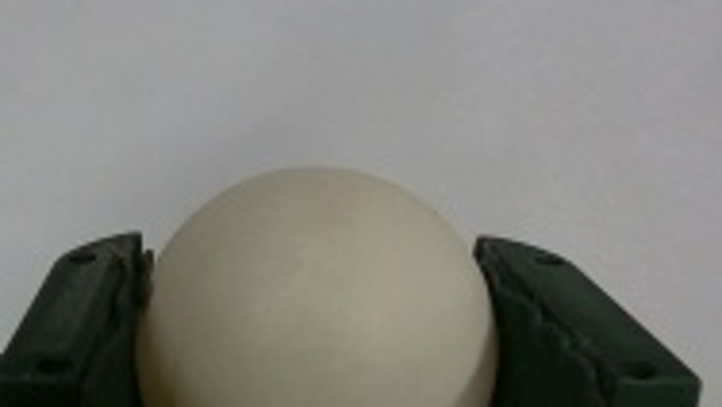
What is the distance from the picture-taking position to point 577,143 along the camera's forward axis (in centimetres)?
27.7

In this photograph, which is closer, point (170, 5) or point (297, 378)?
point (297, 378)

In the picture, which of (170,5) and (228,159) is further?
(170,5)

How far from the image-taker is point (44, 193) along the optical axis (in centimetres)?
24.5

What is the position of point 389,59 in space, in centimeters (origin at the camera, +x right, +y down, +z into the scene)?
(0.8, -4.7, 28.3)

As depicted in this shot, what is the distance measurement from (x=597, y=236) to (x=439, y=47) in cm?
7.9

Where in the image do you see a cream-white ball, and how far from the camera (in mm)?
[316,347], 68 mm

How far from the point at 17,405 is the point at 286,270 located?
1.05 inches

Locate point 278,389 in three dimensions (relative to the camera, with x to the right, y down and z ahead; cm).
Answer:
(-0.7, 1.5, 6.8)

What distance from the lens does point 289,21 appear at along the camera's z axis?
0.285m

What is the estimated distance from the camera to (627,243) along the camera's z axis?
264 mm

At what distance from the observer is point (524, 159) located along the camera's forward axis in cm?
27.2

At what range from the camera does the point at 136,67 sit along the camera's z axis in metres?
0.270

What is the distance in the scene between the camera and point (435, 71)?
0.929 ft

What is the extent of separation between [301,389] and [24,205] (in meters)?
0.201

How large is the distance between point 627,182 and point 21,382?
0.233 meters

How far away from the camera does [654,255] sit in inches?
10.35

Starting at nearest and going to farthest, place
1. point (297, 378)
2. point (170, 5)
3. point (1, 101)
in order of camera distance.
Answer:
1. point (297, 378)
2. point (1, 101)
3. point (170, 5)
